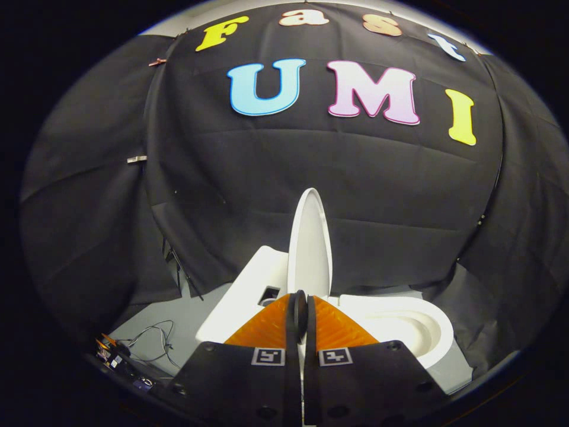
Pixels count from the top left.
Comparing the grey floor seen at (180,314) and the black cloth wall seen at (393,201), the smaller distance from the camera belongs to the black cloth wall.
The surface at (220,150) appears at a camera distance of 0.761 m.
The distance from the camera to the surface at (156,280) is 0.887 m.
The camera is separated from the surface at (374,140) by 0.621 m.
